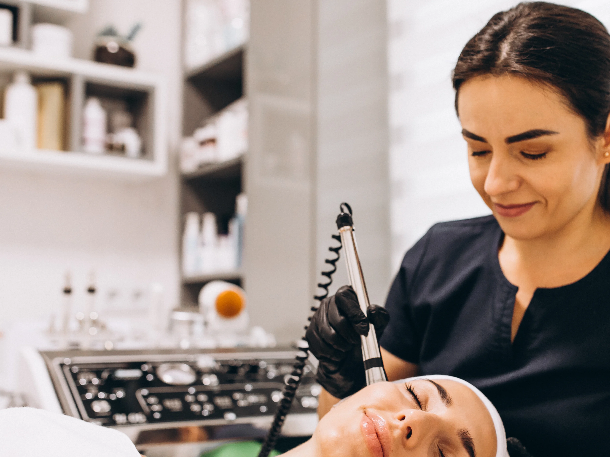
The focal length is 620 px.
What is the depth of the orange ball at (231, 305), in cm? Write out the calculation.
Endpoints: (214, 303), (244, 303)
True size ≈ 9.8 cm
Size in pixels = 244 - 214 = 30 px
Depth = focal length · true size / size in pixels = 620 · 9.8 / 30 = 202.5 cm
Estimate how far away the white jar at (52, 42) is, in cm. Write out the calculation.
Endpoints: (31, 40), (73, 40)
True size ≈ 15.6 cm
Size in pixels = 73 - 31 = 42 px
Depth = focal length · true size / size in pixels = 620 · 15.6 / 42 = 230.3 cm
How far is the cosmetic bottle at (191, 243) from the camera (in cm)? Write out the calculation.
Endpoints: (191, 212), (191, 275)
True size ≈ 27.4 cm
Size in pixels = 275 - 212 = 63 px
Depth = focal length · true size / size in pixels = 620 · 27.4 / 63 = 269.7 cm
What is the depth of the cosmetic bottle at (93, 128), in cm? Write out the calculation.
Endpoints: (95, 97), (93, 153)
True size ≈ 21.7 cm
Size in pixels = √((95 - 93)² + (153 - 97)²) = 56 px
Depth = focal length · true size / size in pixels = 620 · 21.7 / 56 = 240.2 cm
